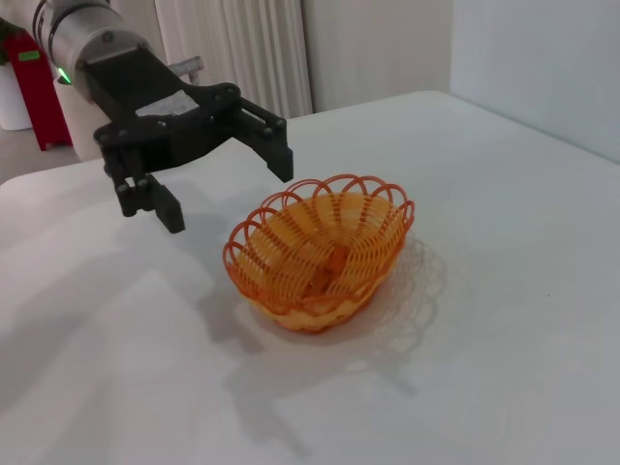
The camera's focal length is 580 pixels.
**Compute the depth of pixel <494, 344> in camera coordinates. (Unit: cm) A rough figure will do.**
37 centimetres

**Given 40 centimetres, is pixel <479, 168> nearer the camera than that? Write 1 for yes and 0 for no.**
0

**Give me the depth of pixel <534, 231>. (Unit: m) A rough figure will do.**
0.49 metres

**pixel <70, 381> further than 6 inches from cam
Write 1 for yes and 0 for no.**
1

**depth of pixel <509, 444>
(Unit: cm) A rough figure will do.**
30 centimetres

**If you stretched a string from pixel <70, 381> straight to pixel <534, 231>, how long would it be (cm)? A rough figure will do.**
37 centimetres

